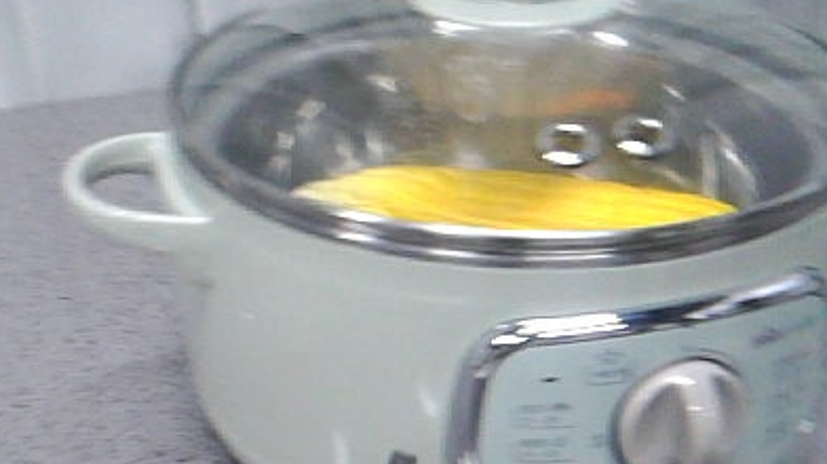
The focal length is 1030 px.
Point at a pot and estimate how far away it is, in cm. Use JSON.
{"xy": [600, 391], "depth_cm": 28.0}
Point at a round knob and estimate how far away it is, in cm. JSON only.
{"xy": [684, 414], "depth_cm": 27.9}
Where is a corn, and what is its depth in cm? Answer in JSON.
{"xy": [520, 201], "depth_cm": 38.1}
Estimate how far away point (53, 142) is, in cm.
66.3
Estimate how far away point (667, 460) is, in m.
0.291
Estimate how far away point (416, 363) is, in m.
0.289
